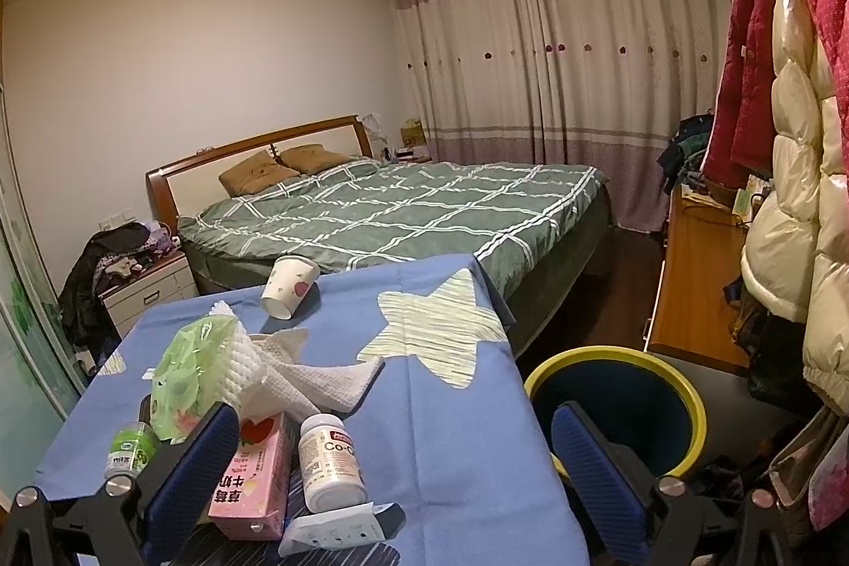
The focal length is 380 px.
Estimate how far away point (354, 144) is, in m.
3.163
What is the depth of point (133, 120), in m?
1.861
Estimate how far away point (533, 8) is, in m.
2.226
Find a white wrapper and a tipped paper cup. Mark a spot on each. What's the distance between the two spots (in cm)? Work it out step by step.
White wrapper: at (331, 529), depth: about 20.7 cm
Tipped paper cup: at (288, 279), depth: about 55.9 cm
Gap across the image: about 21.4 cm
Depth gap = 55.9 - 20.7 = 35.2 cm
Total distance = sqrt(gap across the image^2 + depth gap^2) = sqrt(21.4^2 + 35.2^2) = 41.2 cm
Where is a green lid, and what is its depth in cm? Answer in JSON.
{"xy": [131, 449], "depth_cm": 28.8}
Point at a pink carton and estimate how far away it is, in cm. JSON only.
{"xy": [251, 473], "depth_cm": 26.9}
